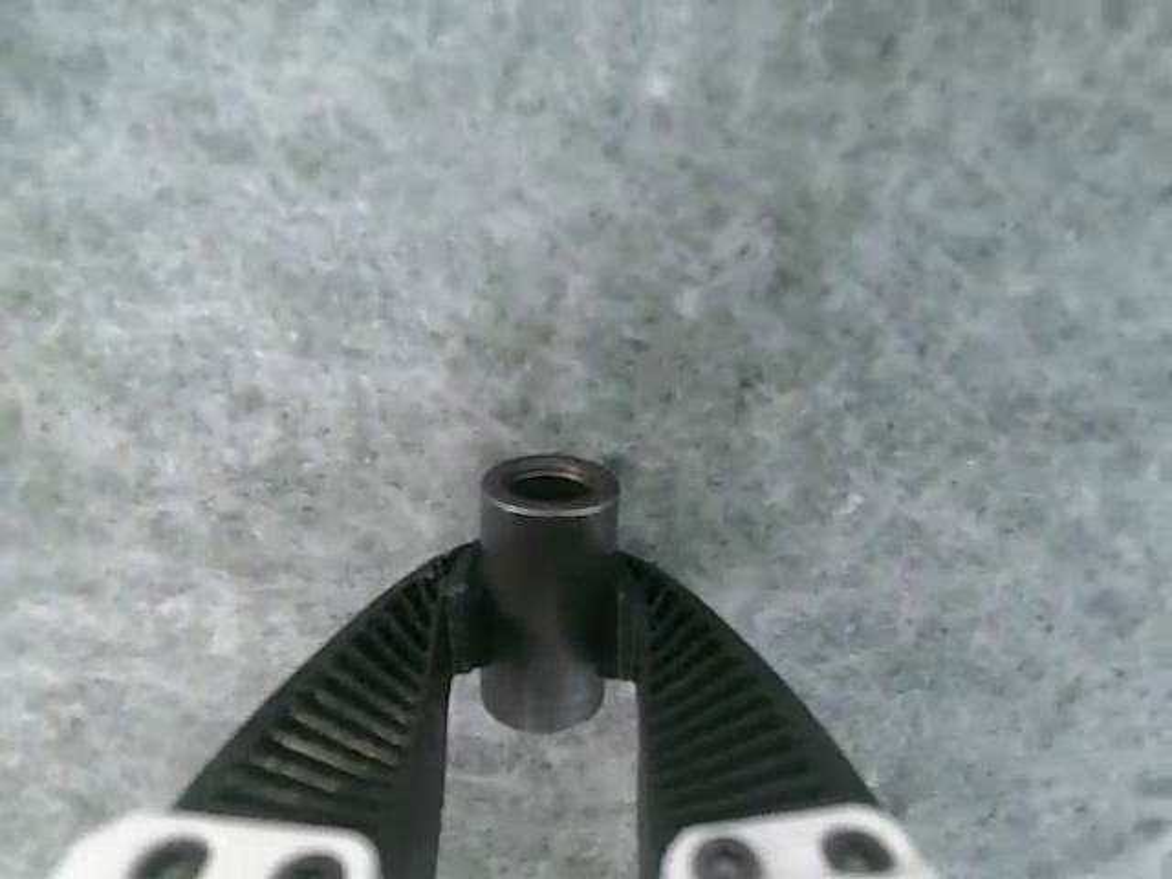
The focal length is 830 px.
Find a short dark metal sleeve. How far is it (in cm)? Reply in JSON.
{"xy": [546, 504], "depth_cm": 10.6}
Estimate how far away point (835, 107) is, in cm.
10.8
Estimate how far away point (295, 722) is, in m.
0.090
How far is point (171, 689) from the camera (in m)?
0.135
